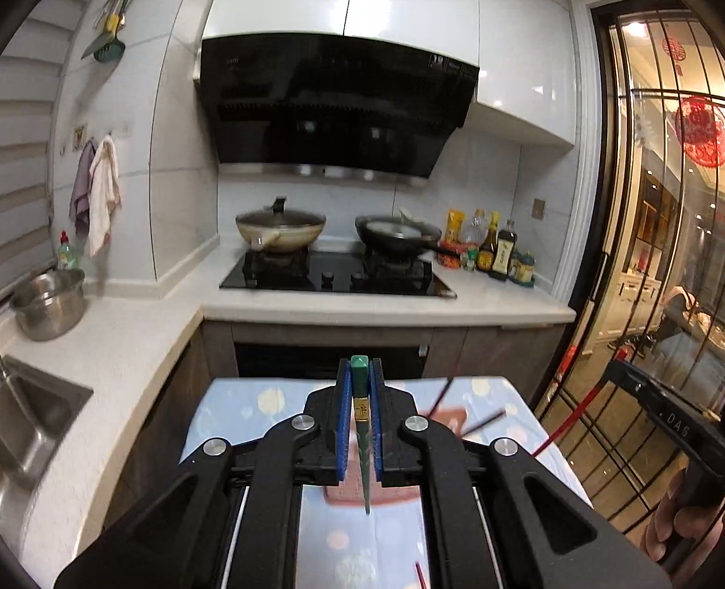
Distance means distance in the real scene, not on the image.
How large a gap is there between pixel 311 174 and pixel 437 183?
1.889ft

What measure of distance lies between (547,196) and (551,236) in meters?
0.185

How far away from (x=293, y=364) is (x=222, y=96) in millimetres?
881

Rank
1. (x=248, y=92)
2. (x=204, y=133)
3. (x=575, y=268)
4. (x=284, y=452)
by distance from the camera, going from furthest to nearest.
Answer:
(x=575, y=268), (x=204, y=133), (x=248, y=92), (x=284, y=452)

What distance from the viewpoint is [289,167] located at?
3.499ft

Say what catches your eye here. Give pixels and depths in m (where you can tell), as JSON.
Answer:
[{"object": "counter", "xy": [383, 311], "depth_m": 0.785}, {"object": "green chopstick", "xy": [363, 437]}, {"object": "steel pot", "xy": [50, 306]}, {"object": "pink utensil holder", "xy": [449, 416], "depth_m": 0.358}, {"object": "glass door", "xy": [664, 268]}]

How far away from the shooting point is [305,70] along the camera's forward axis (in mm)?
662

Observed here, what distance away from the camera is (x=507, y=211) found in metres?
1.345

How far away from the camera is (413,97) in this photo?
75.6 cm

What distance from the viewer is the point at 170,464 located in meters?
0.443

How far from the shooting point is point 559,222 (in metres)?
1.004

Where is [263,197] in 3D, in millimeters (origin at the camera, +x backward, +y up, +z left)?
(-1147, 418, 426)

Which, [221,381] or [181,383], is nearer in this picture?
[221,381]

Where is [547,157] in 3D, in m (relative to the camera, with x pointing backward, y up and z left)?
(-1.027, 0.630, -0.858)

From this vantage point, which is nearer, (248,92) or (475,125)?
(248,92)

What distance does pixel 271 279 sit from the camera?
879 millimetres

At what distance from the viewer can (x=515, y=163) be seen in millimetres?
1242

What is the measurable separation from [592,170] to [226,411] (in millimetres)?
1372
